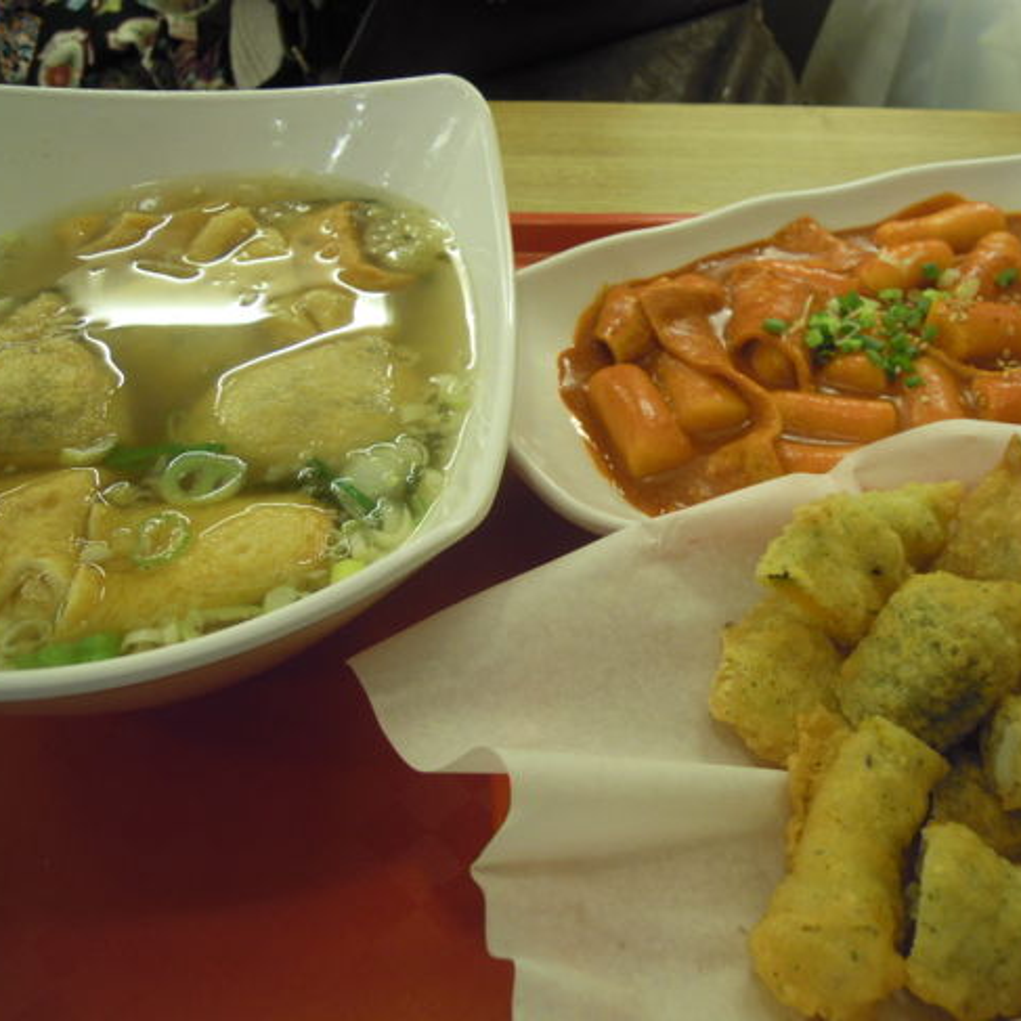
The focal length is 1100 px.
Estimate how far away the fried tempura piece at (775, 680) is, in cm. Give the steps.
Edge pixels: (815, 624), (723, 728)
True size: about 3.4 cm
Size in the image = sqrt((815 - 723)^2 + (728 - 624)^2) = 139 px
Depth = focal length * true size / size in the image = 1100 * 3.4 / 139 = 26.9 cm
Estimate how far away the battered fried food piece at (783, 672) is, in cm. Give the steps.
Edge pixels: (816, 626), (726, 730)
True size: about 3.8 cm
Size in the image = sqrt((816 - 726)^2 + (730 - 626)^2) = 138 px
Depth = focal length * true size / size in the image = 1100 * 3.8 / 138 = 30.3 cm
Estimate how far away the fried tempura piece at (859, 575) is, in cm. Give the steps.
Edge pixels: (957, 484), (820, 628)
True size: about 5.1 cm
Size in the image = sqrt((957 - 820)^2 + (628 - 484)^2) = 199 px
Depth = focal length * true size / size in the image = 1100 * 5.1 / 199 = 28.2 cm
